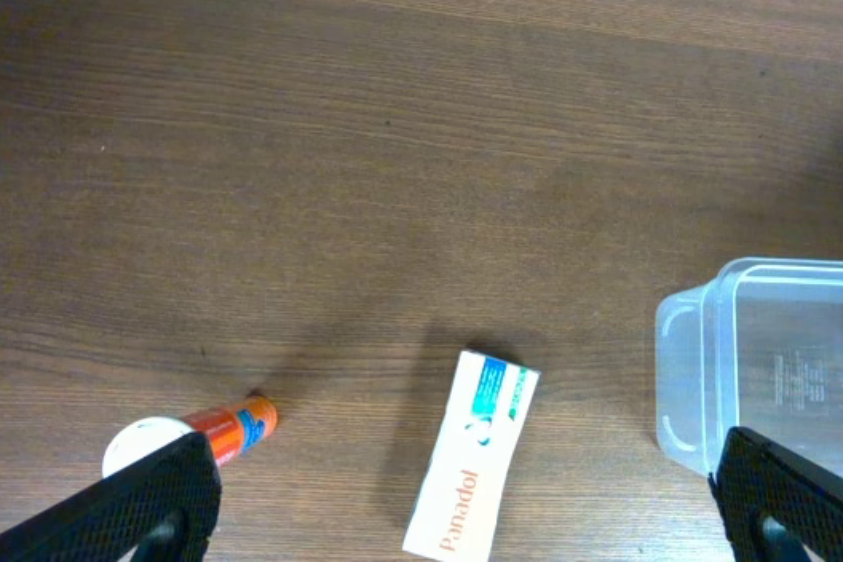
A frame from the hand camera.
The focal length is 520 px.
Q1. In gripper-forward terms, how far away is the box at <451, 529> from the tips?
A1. Looks like 0.133 meters.

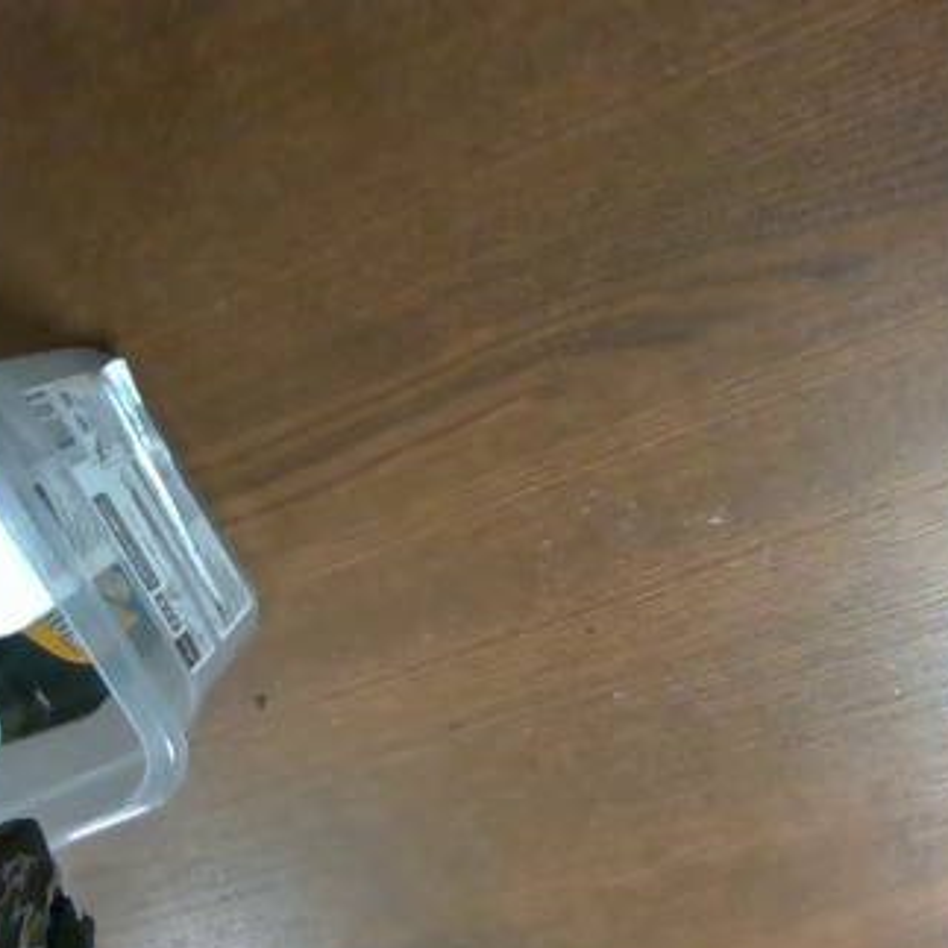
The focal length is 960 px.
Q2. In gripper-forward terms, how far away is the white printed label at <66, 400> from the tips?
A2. Looks like 0.186 meters.

